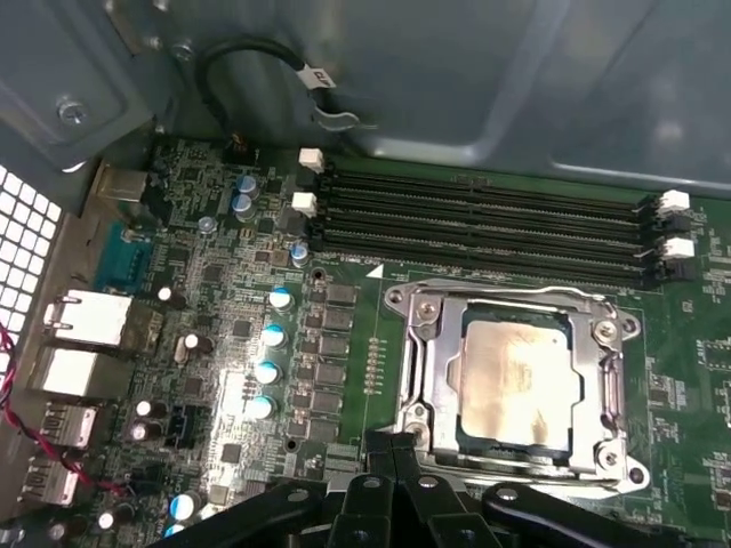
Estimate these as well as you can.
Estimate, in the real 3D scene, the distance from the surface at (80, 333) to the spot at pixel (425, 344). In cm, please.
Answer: About 11.9 centimeters.
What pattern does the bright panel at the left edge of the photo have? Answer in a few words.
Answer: A grid of square holes
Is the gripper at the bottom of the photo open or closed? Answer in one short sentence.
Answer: The gripper looks closed, with its black fingertips together.
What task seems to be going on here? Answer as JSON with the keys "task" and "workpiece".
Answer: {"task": "working on the inside of a computer, probably around the processor socket", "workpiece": "green computer motherboard"}
